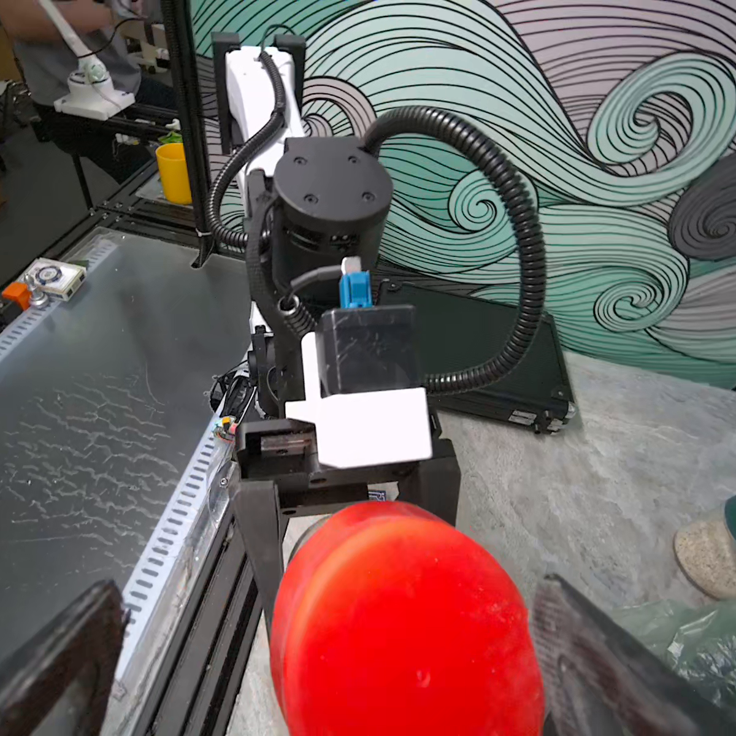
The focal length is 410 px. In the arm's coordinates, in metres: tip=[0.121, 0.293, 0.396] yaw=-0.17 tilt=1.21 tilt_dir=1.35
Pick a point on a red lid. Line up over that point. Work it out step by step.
Red lid: pixel (403, 612)
Spot straight below the gripper: (321, 599)
Gap right in the picture ≈ 0.019 m
Gap up in the picture ≈ -0.003 m
Picture right, in the arm's axes = (cos(yaw), sin(yaw)) = (cos(-0.17), sin(-0.17)) = (0.986, -0.169)
Picture up, in the arm's axes = (-sin(yaw), cos(yaw)) = (0.169, 0.986)
Move = gap right · picture right + gap up · picture up = 0.019 · (0.986, -0.169) + (-0.003) · (0.169, 0.986) = (0.018, -0.006) m
New position = tip + move = (0.121, 0.293) + (0.018, -0.006) = (0.139, 0.287) m
Length of the move = √(0.018² + (-0.006)²) = 0.019 m
Lined up before the move (within 0.02 m)? 0.019 < 0.02, so yes
